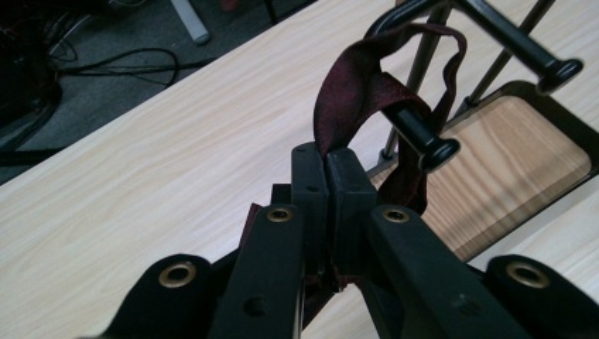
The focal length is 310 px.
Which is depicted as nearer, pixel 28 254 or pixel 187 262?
pixel 187 262

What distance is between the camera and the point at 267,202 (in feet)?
0.962

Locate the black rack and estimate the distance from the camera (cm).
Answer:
(516, 43), 10.4 cm

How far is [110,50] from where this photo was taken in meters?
1.352

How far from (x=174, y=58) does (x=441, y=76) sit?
1.225 m

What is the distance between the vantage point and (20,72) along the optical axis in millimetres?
1219

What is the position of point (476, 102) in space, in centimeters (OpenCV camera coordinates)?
(15.6, -5.9, 26.8)

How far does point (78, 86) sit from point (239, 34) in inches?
28.30

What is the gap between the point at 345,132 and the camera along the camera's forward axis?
0.101m

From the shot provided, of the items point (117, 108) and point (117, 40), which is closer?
point (117, 108)

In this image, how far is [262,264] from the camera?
2.35 inches

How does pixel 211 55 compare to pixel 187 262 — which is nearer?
pixel 187 262

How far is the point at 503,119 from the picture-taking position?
0.927 ft

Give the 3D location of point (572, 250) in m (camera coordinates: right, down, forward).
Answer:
(0.216, 0.064, 0.241)

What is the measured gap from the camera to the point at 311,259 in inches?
3.37

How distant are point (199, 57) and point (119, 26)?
0.488 meters

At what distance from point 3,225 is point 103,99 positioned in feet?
3.593

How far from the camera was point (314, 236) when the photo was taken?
85mm
